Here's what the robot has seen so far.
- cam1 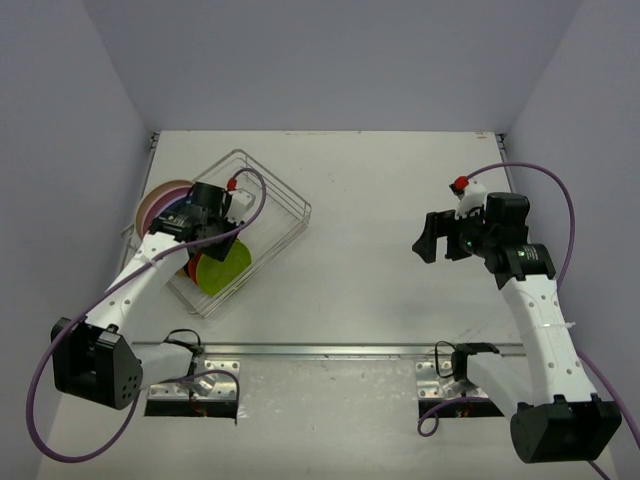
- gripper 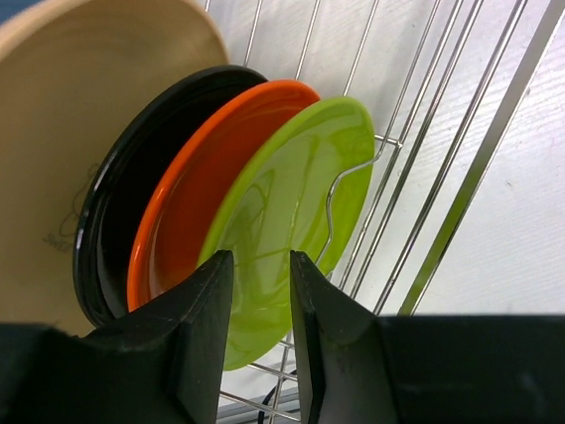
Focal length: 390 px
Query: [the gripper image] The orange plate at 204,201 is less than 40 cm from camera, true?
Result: yes
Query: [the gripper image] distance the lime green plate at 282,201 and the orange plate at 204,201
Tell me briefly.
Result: Looks like 4.1 cm.
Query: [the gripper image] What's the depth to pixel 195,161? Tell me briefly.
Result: 14.6 cm, roughly.
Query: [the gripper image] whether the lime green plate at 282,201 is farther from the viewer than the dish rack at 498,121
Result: no
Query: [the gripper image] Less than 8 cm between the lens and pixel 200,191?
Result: no
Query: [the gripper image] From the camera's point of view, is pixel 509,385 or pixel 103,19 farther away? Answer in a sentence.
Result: I think pixel 103,19.
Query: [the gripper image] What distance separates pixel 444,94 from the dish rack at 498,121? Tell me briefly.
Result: Straight line: 3.7 cm.
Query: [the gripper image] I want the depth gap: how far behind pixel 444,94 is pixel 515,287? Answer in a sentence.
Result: The gap is 3.9 cm.
